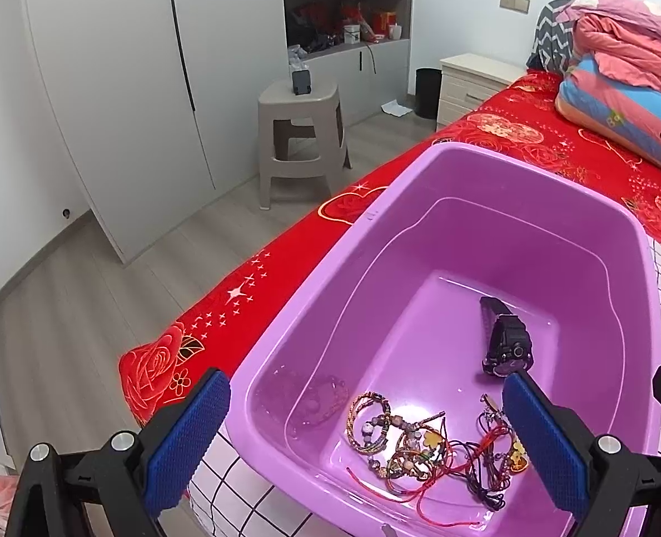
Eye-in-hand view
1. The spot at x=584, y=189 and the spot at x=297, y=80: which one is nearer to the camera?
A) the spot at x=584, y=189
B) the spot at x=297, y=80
A
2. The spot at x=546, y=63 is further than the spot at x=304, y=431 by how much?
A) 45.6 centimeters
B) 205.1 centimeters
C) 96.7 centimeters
C
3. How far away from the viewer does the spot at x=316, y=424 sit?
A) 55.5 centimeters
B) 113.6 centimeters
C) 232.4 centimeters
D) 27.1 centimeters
D
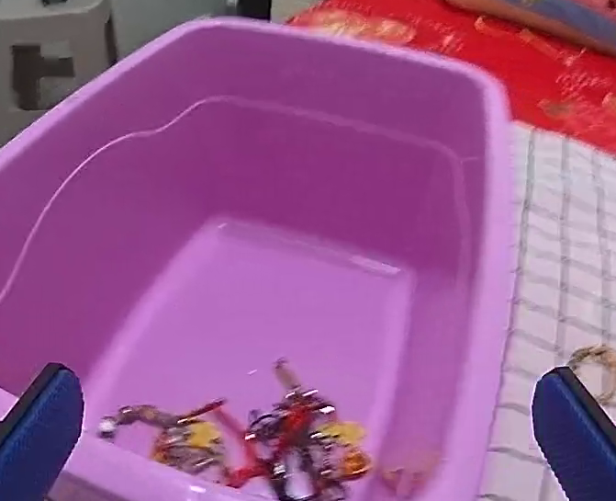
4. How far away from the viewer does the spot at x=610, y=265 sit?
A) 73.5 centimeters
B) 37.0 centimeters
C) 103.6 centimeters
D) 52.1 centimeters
D
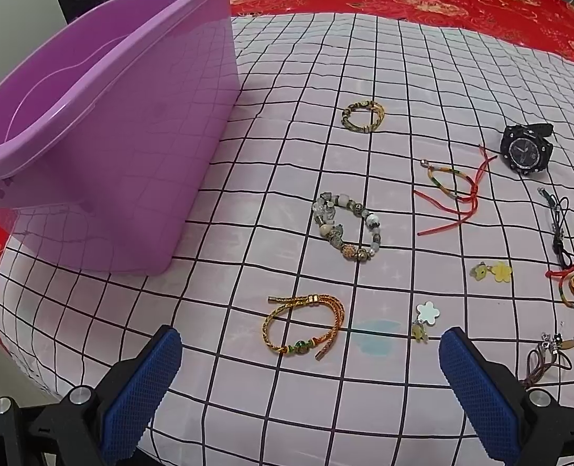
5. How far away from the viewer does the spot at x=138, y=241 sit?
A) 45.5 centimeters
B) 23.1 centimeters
B
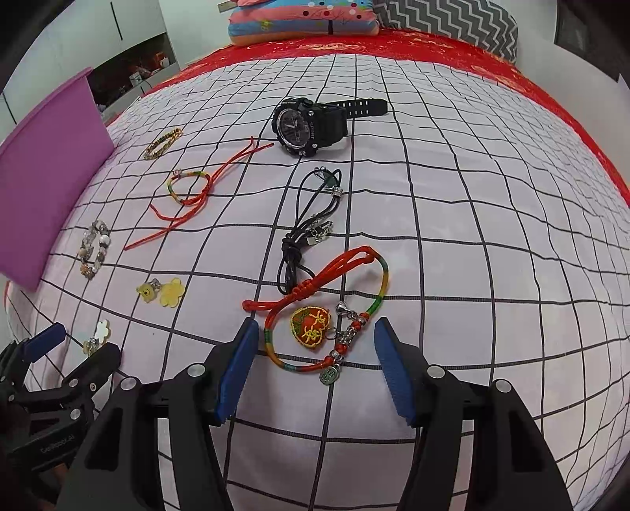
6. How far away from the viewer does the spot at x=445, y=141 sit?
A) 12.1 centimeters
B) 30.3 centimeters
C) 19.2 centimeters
C
